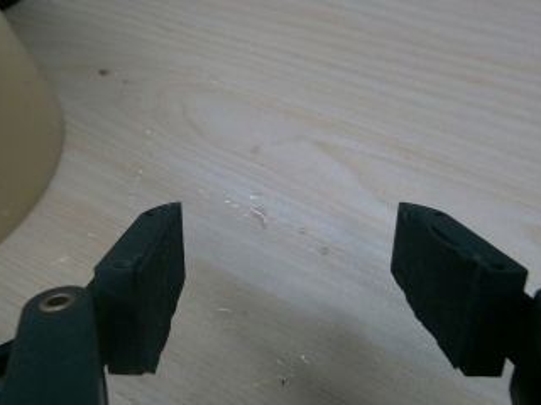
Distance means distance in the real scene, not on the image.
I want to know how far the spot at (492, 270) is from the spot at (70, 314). Approx. 74 mm.
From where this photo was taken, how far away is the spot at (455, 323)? Approx. 75 mm.
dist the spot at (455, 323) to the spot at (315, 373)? Approx. 56 mm.
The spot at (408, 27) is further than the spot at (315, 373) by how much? Approx. 89 mm.
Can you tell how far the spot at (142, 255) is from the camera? Approx. 71 mm.
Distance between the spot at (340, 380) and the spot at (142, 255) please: Approx. 79 mm.
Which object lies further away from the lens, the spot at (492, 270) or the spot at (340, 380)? The spot at (340, 380).
